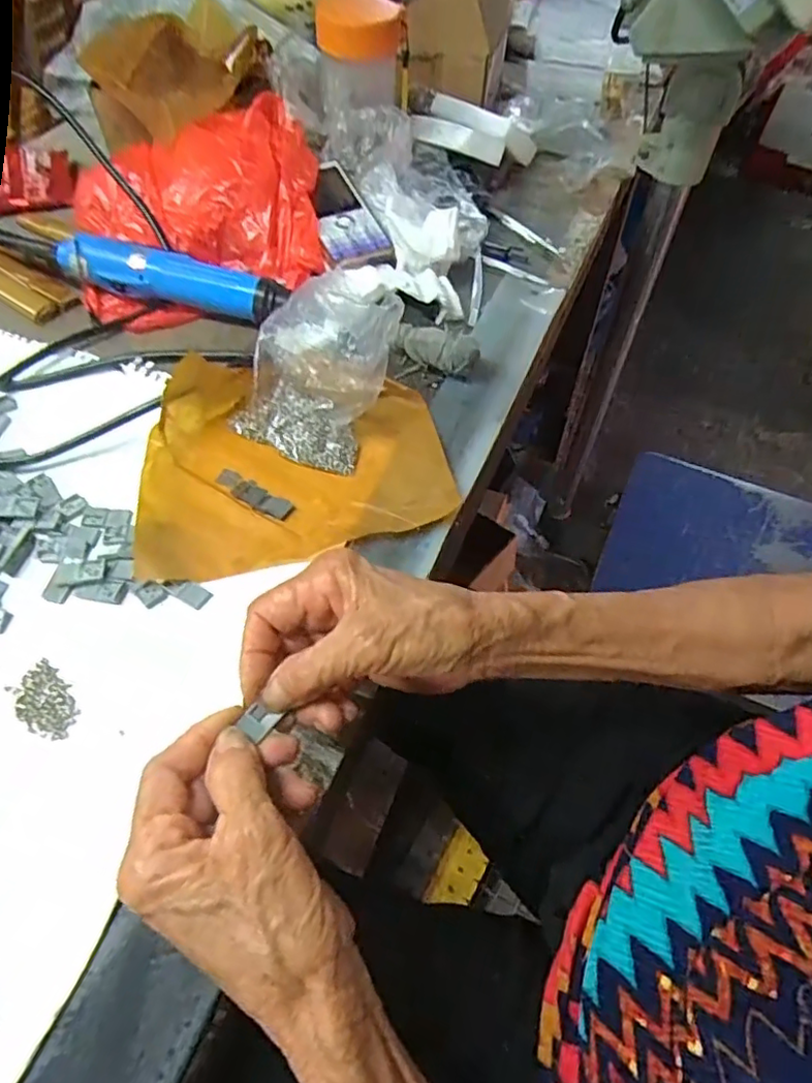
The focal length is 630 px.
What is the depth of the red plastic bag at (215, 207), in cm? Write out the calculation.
Opposite edges: (73, 213), (319, 169)
Physical span ≈ 20.8 cm
Span in the image = √((319 − 73)² + (213 − 169)²) = 250 px
Depth = focal length × physical span / span in the image = 630 × 20.8 / 250 = 52.4 cm
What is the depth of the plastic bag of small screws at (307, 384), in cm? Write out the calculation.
Opposite edges: (366, 266), (308, 467)
Physical span ≈ 13.3 cm
Span in the image = √((366 − 308)² + (467 − 266)²) = 209 px
Depth = focal length × physical span / span in the image = 630 × 13.3 / 209 = 40.1 cm
